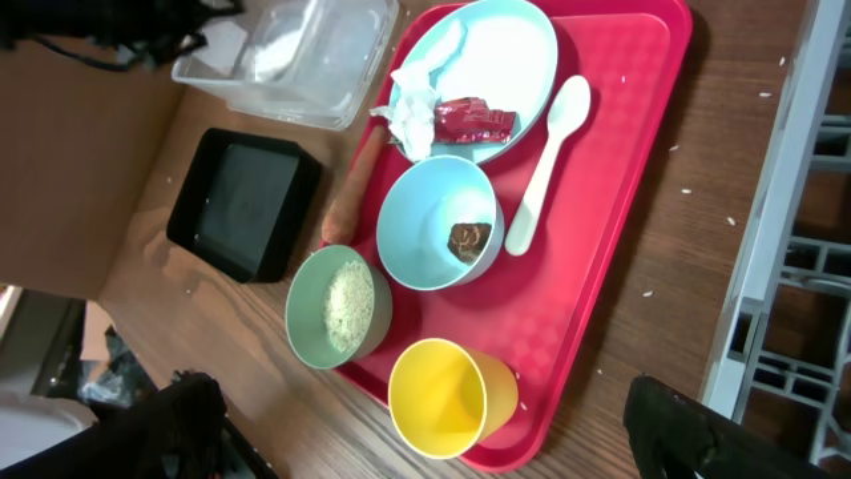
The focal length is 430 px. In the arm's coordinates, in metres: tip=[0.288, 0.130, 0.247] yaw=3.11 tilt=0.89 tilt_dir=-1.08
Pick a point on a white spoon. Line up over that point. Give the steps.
White spoon: pixel (572, 104)
Spot straight below the gripper: (615, 382)
Offset right in the image ≈ -0.004 m
Offset up in the image ≈ 0.223 m
Image right, in the arm's axes = (cos(yaw), sin(yaw)) = (cos(3.11), sin(3.11)) = (-1.000, 0.032)
Image up, in the arm's axes = (-sin(yaw), cos(yaw)) = (-0.032, -1.000)
Move = offset right × image right + offset up × image up = -0.004 × (-1.000, 0.032) + 0.223 × (-0.032, -1.000) = (-0.003, -0.223) m
New position = tip + move = (0.288, 0.130) + (-0.003, -0.223) = (0.285, -0.093) m
Length of the move = √((-0.003)² + (-0.223)²) = 0.223 m
Lined up to begin with (within 0.02 m)? 0.223 ≥ 0.02, so no
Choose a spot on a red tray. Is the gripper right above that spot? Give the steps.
Red tray: pixel (519, 312)
Spot straight below the gripper: (615, 382)
Offset right in the image ≈ -0.067 m
Offset up in the image ≈ 0.056 m
Image right, in the arm's axes = (cos(yaw), sin(yaw)) = (cos(3.11), sin(3.11)) = (-1.000, 0.032)
Image up, in the arm's axes = (-sin(yaw), cos(yaw)) = (-0.032, -1.000)
Move = offset right × image right + offset up × image up = -0.067 × (-1.000, 0.032) + 0.056 × (-0.032, -1.000) = (0.065, -0.058) m
New position = tip + move = (0.288, 0.130) + (0.065, -0.058) = (0.353, 0.072) m
Length of the move = √(0.065² + (-0.058)²) = 0.087 m
Lined up (within 0.02 m)? 0.087 ≥ 0.02, so no
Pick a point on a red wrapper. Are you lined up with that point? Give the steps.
Red wrapper: pixel (468, 124)
Spot straight below the gripper: (615, 382)
Offset right in the image ≈ -0.096 m
Offset up in the image ≈ 0.230 m
Image right, in the arm's axes = (cos(yaw), sin(yaw)) = (cos(3.11), sin(3.11)) = (-1.000, 0.032)
Image up, in the arm's axes = (-sin(yaw), cos(yaw)) = (-0.032, -1.000)
Move = offset right × image right + offset up × image up = -0.096 × (-1.000, 0.032) + 0.230 × (-0.032, -1.000) = (0.089, -0.233) m
New position = tip + move = (0.288, 0.130) + (0.089, -0.233) = (0.377, -0.103) m
Length of the move = √(0.089² + (-0.233)²) = 0.249 m
Lined up (within 0.02 m)? 0.249 ≥ 0.02, so no
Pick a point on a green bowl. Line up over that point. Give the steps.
Green bowl: pixel (311, 346)
Spot straight below the gripper: (615, 382)
Offset right in the image ≈ -0.284 m
Offset up in the image ≈ 0.034 m
Image right, in the arm's axes = (cos(yaw), sin(yaw)) = (cos(3.11), sin(3.11)) = (-1.000, 0.032)
Image up, in the arm's axes = (-sin(yaw), cos(yaw)) = (-0.032, -1.000)
Move = offset right × image right + offset up × image up = -0.284 × (-1.000, 0.032) + 0.034 × (-0.032, -1.000) = (0.283, -0.043) m
New position = tip + move = (0.288, 0.130) + (0.283, -0.043) = (0.571, 0.087) m
Length of the move = √(0.283² + (-0.043)²) = 0.286 m
Lined up to begin with (within 0.02 m)? 0.286 ≥ 0.02, so no
